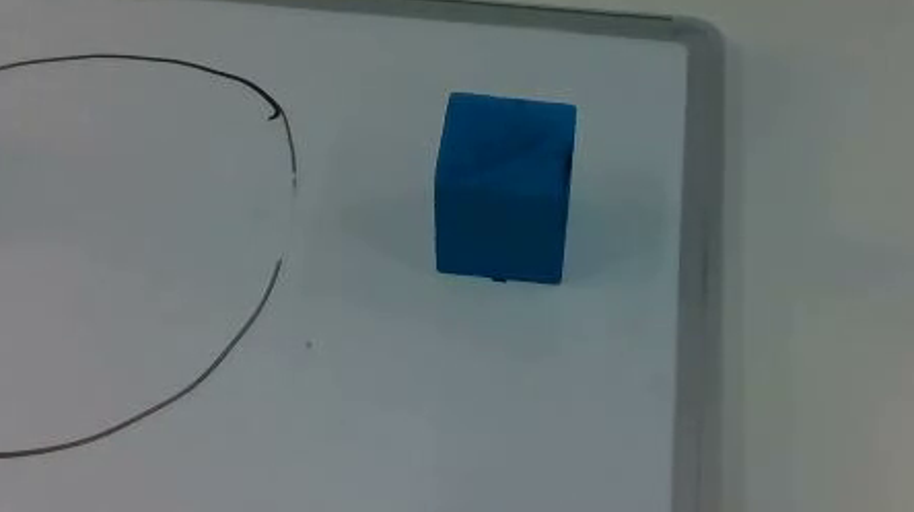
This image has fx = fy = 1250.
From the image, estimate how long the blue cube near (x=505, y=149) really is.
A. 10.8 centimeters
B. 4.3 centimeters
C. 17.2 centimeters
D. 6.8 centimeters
D.
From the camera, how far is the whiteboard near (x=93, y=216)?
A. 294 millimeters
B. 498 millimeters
B.
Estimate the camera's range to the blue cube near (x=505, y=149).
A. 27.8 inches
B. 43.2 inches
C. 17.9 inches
C.
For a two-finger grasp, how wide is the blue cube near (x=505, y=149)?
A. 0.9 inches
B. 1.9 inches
B.
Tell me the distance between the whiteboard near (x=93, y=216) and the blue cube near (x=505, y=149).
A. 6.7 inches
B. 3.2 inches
A.
